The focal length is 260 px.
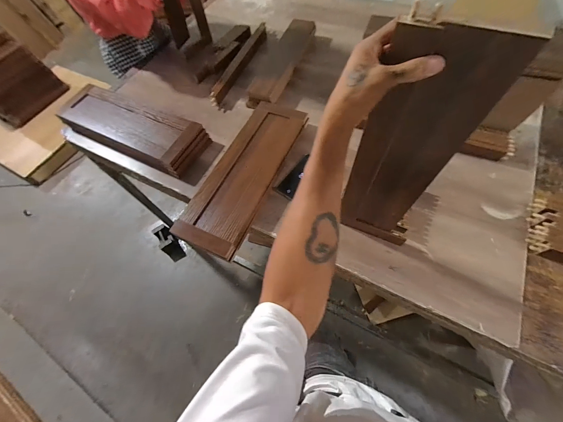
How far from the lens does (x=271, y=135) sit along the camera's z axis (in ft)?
2.605

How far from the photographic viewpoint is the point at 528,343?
54.7 cm

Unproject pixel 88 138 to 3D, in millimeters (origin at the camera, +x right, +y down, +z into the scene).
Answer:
(-659, -246, 849)

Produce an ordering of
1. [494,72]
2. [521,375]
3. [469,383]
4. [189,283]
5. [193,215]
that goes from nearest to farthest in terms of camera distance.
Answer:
[494,72], [193,215], [521,375], [469,383], [189,283]

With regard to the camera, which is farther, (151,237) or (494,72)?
(151,237)

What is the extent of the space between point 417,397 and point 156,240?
1.717 m

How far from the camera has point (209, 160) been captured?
834mm

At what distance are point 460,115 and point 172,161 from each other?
0.718 m

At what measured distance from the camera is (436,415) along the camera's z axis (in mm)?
1261

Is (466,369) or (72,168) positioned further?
(72,168)

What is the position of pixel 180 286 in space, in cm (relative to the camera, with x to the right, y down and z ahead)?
(-62.3, 46.3, 156.6)

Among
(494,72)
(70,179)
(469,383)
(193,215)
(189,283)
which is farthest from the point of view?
(70,179)

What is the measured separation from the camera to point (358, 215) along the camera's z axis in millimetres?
638

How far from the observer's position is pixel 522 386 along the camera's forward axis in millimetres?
1091

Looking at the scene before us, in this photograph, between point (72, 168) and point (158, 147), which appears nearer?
point (158, 147)

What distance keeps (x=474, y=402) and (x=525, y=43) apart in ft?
5.093

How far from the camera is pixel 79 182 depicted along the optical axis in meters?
1.855

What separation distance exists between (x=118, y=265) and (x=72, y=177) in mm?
783

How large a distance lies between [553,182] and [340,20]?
3.289ft

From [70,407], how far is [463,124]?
1.742 metres

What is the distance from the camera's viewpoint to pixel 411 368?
1337mm

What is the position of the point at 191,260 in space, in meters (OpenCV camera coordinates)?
(-0.566, 0.313, 1.592)

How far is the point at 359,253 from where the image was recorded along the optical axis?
66.6cm
